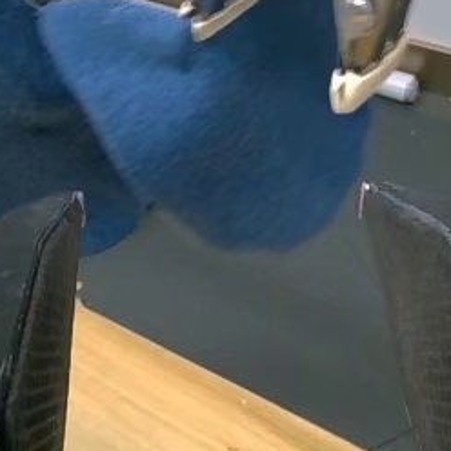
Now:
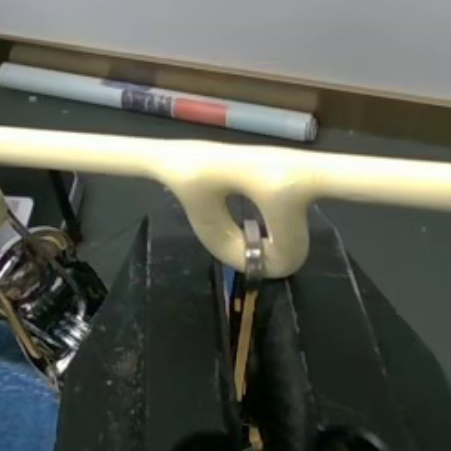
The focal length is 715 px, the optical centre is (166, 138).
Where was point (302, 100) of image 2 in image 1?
[409, 61]
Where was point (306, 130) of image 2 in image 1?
[407, 90]
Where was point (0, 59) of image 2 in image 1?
out of view
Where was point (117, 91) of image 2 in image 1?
hidden
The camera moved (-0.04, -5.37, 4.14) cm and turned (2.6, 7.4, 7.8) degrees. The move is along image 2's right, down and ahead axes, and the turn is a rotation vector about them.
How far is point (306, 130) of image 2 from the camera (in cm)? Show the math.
Match in image 1: (407, 90)
Lens distortion: small
Without the rotation = (407, 90) rotated by (-2.6, -7.4, -7.8) degrees = (301, 99)
Shift in y = 99 − 130 = -31 px
Pixels from centre = 99 − 138 = -39 px
Depth = (focal length × move down − pixels from centre × move ahead) / shift = (715 × (-5.37) − (-39) × 4.14) / (-31) = (-3839.55 − (-161.46)) / (-31) = -3678.09 / (-31) = 118.6 cm
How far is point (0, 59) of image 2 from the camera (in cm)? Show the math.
Match in image 1: out of view, so can't triangulate
Depth by eye ≈ 138.3 cm
